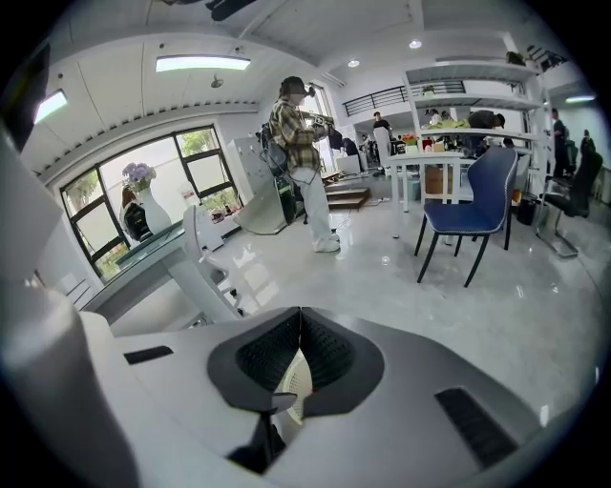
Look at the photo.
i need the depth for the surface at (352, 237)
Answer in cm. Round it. 154
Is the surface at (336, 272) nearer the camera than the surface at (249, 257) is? yes
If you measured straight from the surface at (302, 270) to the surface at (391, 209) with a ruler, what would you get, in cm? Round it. 159
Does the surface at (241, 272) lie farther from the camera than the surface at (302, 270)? yes
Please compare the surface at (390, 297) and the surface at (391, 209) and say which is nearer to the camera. surface at (390, 297)
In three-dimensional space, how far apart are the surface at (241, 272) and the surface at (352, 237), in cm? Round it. 133
